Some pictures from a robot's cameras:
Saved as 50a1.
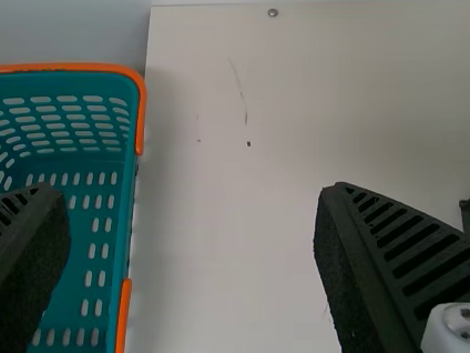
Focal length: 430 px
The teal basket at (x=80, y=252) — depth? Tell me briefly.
It's roughly 580 mm from the lens.
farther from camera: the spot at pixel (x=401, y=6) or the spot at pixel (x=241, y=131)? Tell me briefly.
The farther one is the spot at pixel (x=401, y=6).
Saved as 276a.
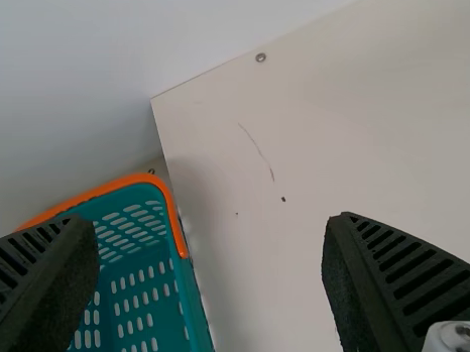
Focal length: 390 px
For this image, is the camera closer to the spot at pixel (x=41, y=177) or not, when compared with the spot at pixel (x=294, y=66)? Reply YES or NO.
NO
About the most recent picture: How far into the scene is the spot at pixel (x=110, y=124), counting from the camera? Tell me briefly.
Its depth is about 600 mm.
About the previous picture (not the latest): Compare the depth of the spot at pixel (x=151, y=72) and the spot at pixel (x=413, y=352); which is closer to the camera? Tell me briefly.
That would be the spot at pixel (x=413, y=352).
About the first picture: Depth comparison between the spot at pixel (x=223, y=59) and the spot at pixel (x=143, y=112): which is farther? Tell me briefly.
It's the spot at pixel (x=223, y=59).
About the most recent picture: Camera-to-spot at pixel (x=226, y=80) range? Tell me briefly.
The spot at pixel (x=226, y=80) sits about 548 mm away.
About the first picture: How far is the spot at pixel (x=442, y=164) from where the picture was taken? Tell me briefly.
Estimated at 487 mm.
